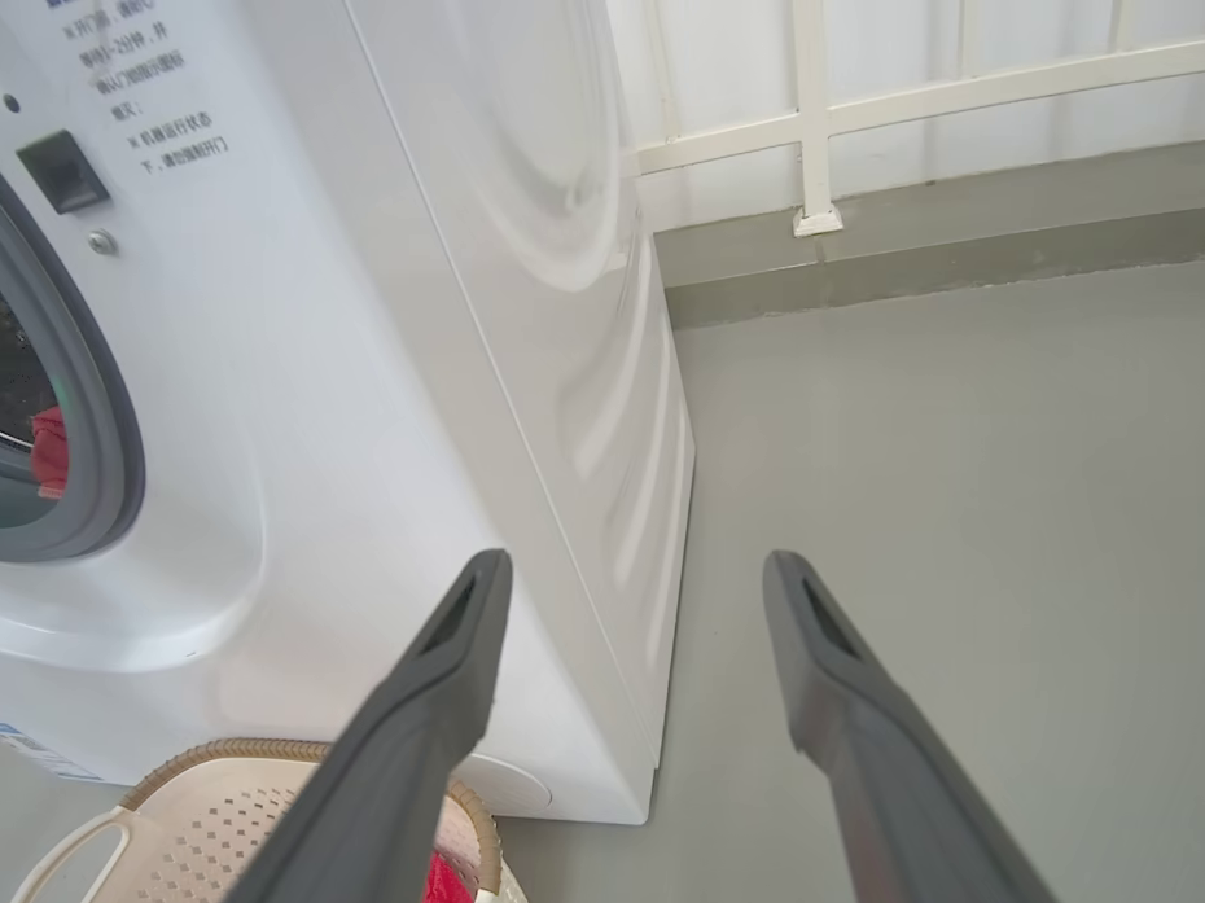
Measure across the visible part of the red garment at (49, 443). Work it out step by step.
Actual size ~ 5.1 cm
Edge pixels: (49, 408), (49, 498)
Size in pixels = 498 - 408 = 90 px
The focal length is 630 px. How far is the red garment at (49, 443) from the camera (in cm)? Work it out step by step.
Depth = focal length * actual size / size in pixels = 630 * 5.1 / 90 = 35.7 cm
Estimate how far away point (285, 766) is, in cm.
41.1
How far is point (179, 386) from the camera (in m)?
0.24
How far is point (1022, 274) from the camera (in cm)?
88.9
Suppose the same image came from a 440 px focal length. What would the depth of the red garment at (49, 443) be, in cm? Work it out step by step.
Depth = focal length * actual size / size in pixels = 440 * 5.1 / 90 = 24.9 cm
